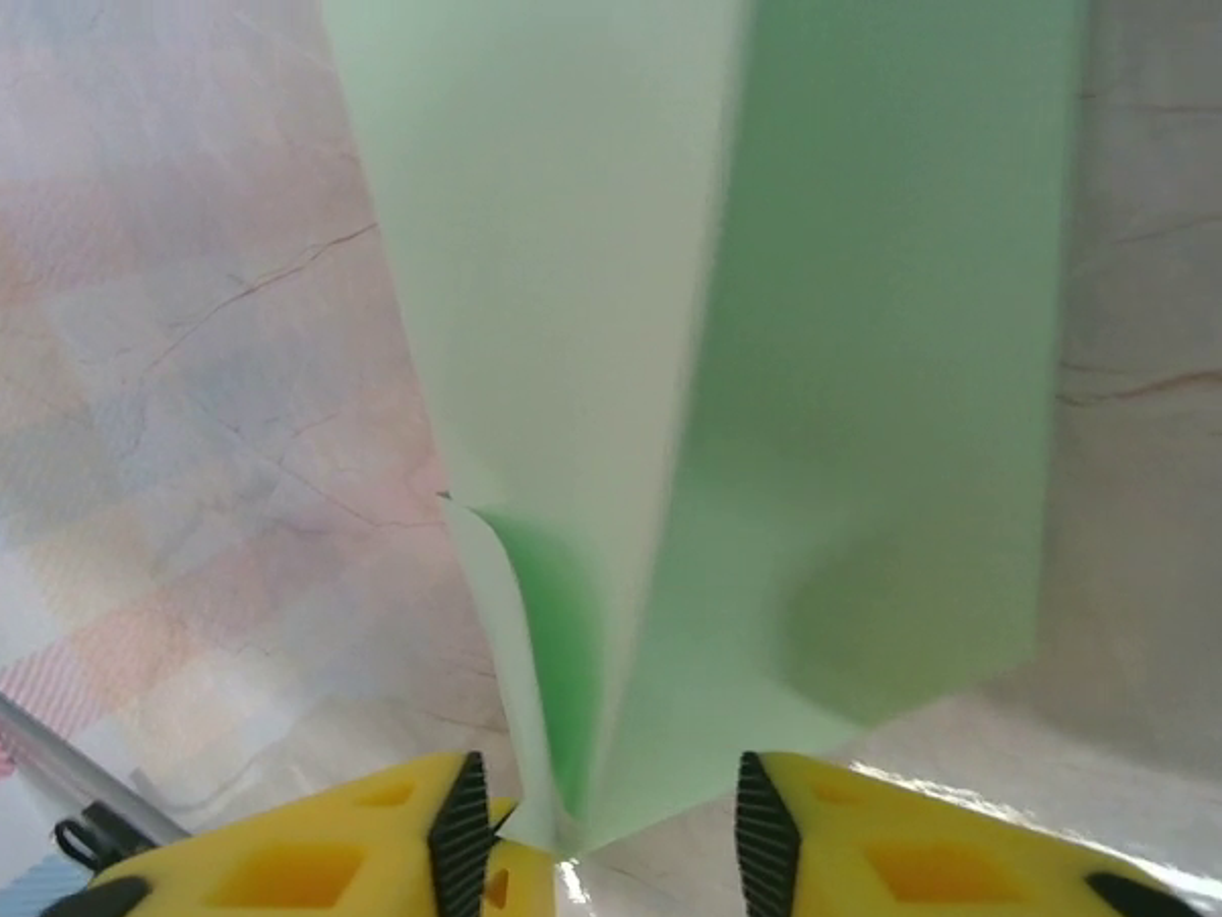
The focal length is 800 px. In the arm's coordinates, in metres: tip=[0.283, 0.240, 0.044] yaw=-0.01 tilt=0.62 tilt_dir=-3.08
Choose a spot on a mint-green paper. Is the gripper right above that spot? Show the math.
Mint-green paper: at (722, 249)
Where the gripper would land: (734, 649)
Gap right in the image ≈ -0.007 m
Gap up in the image ≈ 0.056 m
Image right, in the arm's axes = (cos(yaw), sin(yaw)) = (cos(-0.01), sin(-0.01)) = (1.000, -0.010)
Image up, in the arm's axes = (-sin(yaw), cos(yaw)) = (0.010, 1.000)
Move = gap right × image right + gap up × image up = -0.007 × (1.000, -0.010) + 0.056 × (0.010, 1.000) = (-0.006, 0.056) m
Goal = tip + move = (0.283, 0.240) + (-0.006, 0.056) = (0.277, 0.296) m
Length of the move = √((-0.006)² + 0.056²) = 0.056 m
Lined up (within 0.02 m)? 0.056 ≥ 0.02, so no
